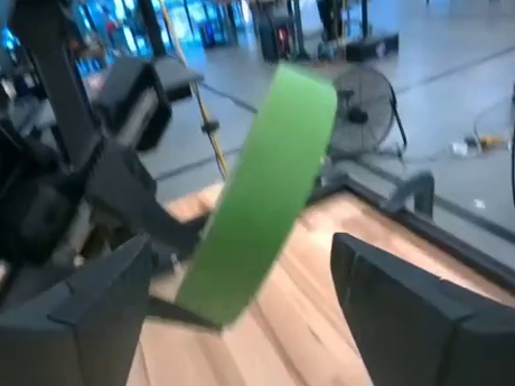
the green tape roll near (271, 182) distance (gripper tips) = 0.023 meters.
